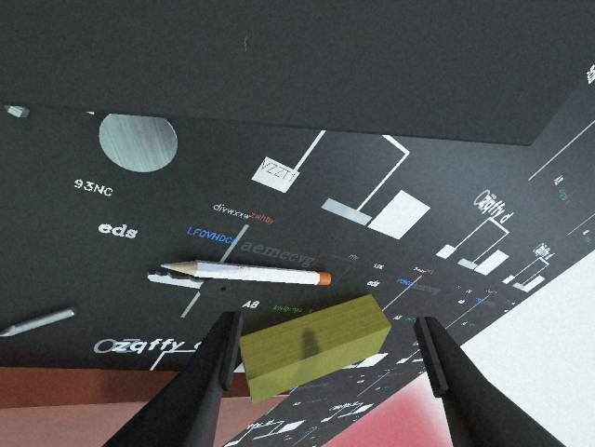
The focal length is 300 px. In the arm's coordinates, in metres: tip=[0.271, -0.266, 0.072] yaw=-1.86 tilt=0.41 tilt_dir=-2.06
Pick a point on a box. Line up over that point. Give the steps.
Box: at (100, 404)
Where the gripper would land: (268, 199)
Error right in the picture ≈ -0.121 m
Error up in the picture ≈ -0.108 m
Picture right, in the arm's axes = (cos(yaw), sin(yaw)) = (cos(-1.86), sin(-1.86)) = (-0.285, -0.958)
Picture up, in the arm's axes = (-sin(yaw), cos(yaw)) = (0.958, -0.285)
Move = error right × picture right + error up × picture up = -0.121 × (-0.285, -0.958) + (-0.108) × (0.958, -0.285) = (-0.069, 0.147) m
Goal = tip + move = (0.271, -0.266) + (-0.069, 0.147) = (0.202, -0.119) m
Length of the move = √((-0.069)² + 0.147²) = 0.162 m
Lined up before the move (within 0.02 m)? 0.162 ≥ 0.02, so no
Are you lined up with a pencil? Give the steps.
Pencil: at (249, 272)
Where the gripper would land: (268, 199)
Error right in the picture ≈ -0.017 m
Error up in the picture ≈ -0.045 m
Picture right, in the arm's axes = (cos(yaw), sin(yaw)) = (cos(-1.86), sin(-1.86)) = (-0.285, -0.958)
Picture up, in the arm's axes = (-sin(yaw), cos(yaw)) = (0.958, -0.285)
Move = error right × picture right + error up × picture up = -0.017 × (-0.285, -0.958) + (-0.045) × (0.958, -0.285) = (-0.038, 0.029) m
Goal = tip + move = (0.271, -0.266) + (-0.038, 0.029) = (0.233, -0.237) m
Length of the move = √((-0.038)² + 0.029²) = 0.048 m
Lined up (within 0.02 m)? 0.048 ≥ 0.02, so no
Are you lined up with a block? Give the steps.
Block: at (311, 346)
Where the gripper would land: (268, 199)
Error right in the picture ≈ 0.018 m
Error up in the picture ≈ -0.133 m
Picture right, in the arm's axes = (cos(yaw), sin(yaw)) = (cos(-1.86), sin(-1.86)) = (-0.285, -0.958)
Picture up, in the arm's axes = (-sin(yaw), cos(yaw)) = (0.958, -0.285)
Move = error right × picture right + error up × picture up = 0.018 × (-0.285, -0.958) + (-0.133) × (0.958, -0.285) = (-0.133, 0.021) m
Goal = tip + move = (0.271, -0.266) + (-0.133, 0.021) = (0.138, -0.245) m
Length of the move = √((-0.133)² + 0.021²) = 0.135 m
Lined up (within 0.02 m)? 0.135 ≥ 0.02, so no
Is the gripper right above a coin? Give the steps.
Coin: at (138, 142)
Where the gripper would land: (268, 199)
Error right in the picture ≈ -0.048 m
Error up in the picture ≈ 0.043 m
Picture right, in the arm's axes = (cos(yaw), sin(yaw)) = (cos(-1.86), sin(-1.86)) = (-0.285, -0.958)
Picture up, in the arm's axes = (-sin(yaw), cos(yaw)) = (0.958, -0.285)
Move = error right × picture right + error up × picture up = -0.048 × (-0.285, -0.958) + 0.043 × (0.958, -0.285) = (0.055, 0.034) m
Goal = tip + move = (0.271, -0.266) + (0.055, 0.034) = (0.326, -0.232) m
Length of the move = √(0.055² + 0.034²) = 0.065 m
Lined up (within 0.02 m)? 0.065 ≥ 0.02, so no
